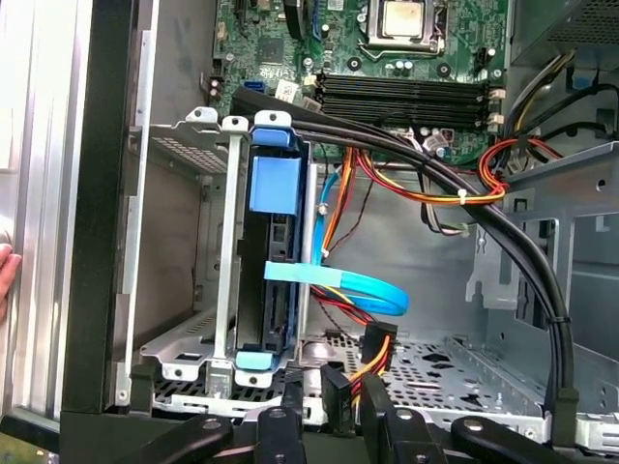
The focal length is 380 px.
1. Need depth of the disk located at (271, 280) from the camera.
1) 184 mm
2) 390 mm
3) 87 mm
1
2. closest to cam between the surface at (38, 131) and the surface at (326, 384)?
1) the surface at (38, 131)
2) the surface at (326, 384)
2
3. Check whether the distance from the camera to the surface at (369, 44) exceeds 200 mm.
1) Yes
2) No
1
